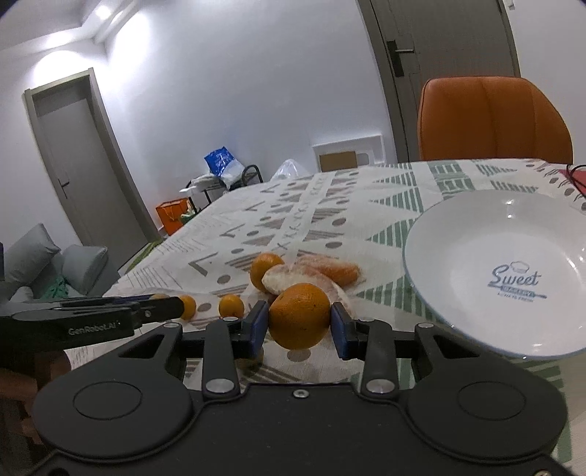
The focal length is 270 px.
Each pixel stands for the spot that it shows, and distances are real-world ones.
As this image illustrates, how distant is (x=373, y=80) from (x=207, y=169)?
1.50 m

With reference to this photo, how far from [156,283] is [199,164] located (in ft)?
6.80

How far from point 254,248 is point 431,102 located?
0.58m

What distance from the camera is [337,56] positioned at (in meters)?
1.37

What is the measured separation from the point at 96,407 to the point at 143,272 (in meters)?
0.42

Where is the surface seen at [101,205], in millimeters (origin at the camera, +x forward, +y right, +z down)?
(2131, -1949, -354)

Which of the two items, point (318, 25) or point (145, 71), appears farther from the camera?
point (145, 71)

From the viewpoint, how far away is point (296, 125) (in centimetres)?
172.6

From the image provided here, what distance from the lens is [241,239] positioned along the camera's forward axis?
1.263 feet

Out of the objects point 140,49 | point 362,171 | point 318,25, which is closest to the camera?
point 362,171

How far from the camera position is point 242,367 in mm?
197

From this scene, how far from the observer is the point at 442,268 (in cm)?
21.0

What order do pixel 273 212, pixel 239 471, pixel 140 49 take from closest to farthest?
pixel 239 471 < pixel 273 212 < pixel 140 49

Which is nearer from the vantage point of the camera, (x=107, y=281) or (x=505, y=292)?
(x=505, y=292)

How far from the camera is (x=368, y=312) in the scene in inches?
8.40

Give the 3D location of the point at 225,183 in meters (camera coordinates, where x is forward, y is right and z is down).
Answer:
(2.020, -0.586, -0.455)

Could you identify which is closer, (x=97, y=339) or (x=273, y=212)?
(x=97, y=339)

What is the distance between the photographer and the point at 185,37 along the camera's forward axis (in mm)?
1528

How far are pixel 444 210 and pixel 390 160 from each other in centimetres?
153.1

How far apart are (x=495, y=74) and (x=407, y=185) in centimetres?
147.2

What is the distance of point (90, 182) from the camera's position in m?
2.00

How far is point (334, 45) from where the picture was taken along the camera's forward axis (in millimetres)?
1332

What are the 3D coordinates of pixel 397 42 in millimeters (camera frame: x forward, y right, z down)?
(1193, 558, -1152)
